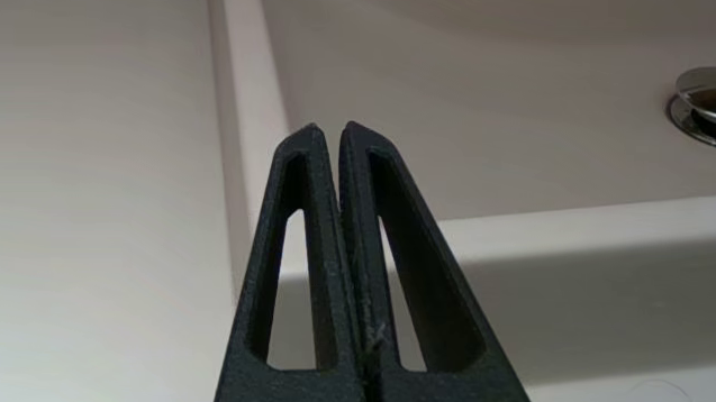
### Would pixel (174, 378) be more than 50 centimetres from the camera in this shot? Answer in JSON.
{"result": false}

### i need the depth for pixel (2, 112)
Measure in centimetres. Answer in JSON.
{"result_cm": 32.7}

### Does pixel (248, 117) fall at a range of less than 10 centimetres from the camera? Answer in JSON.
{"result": false}

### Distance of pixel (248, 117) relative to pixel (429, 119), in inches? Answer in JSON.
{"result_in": 8.7}

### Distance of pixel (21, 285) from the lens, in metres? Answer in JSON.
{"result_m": 0.252}

